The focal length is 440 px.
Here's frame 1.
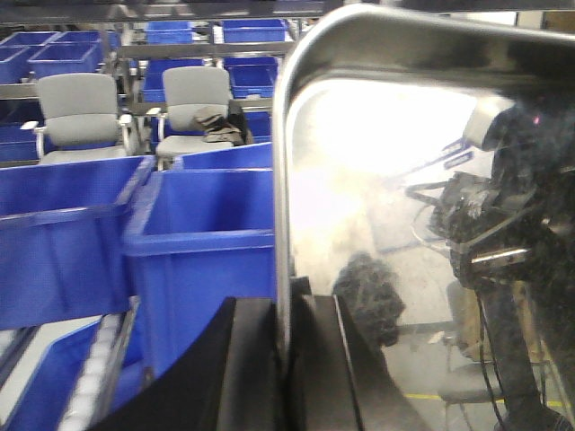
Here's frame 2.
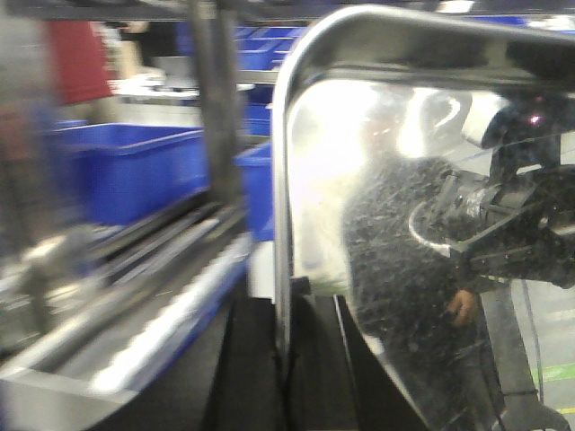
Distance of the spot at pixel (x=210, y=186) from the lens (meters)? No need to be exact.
0.96
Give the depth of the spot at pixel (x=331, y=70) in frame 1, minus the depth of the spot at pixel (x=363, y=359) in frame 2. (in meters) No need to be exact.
0.07
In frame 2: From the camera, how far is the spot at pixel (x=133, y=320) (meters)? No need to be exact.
0.55
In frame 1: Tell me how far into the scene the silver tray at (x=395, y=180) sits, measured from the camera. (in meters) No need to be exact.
0.17
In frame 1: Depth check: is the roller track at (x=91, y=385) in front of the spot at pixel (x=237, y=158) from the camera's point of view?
yep
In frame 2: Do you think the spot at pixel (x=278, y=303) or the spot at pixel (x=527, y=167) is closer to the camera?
spot at pixel (x=278, y=303)
